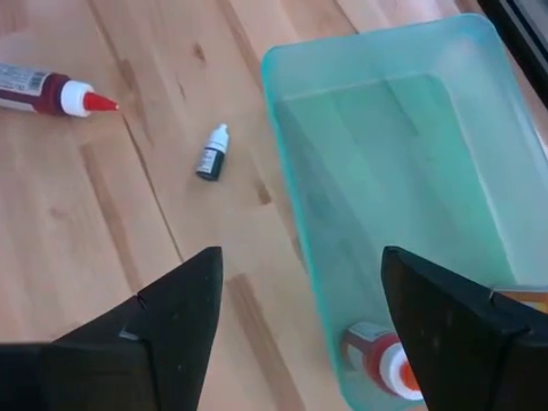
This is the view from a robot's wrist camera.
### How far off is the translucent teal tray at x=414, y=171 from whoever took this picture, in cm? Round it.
Approx. 33 cm

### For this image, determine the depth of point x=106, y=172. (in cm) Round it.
Approx. 31 cm

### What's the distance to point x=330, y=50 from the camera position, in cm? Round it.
Approx. 29 cm

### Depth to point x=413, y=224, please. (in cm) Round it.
Approx. 32 cm

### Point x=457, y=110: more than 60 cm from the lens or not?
No

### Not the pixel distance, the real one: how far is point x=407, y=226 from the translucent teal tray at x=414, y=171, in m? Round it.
Approx. 0.05 m

